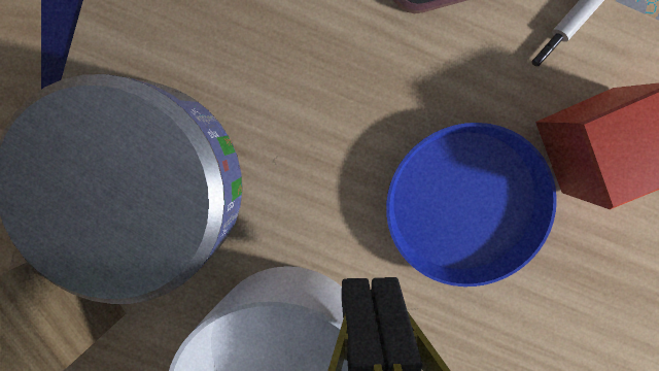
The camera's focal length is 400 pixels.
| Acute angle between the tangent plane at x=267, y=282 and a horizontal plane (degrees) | 84 |
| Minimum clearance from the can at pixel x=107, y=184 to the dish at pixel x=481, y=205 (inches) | 2.4 |
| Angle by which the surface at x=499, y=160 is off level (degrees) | 0 |
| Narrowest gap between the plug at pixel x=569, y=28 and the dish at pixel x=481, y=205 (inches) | 1.1 |
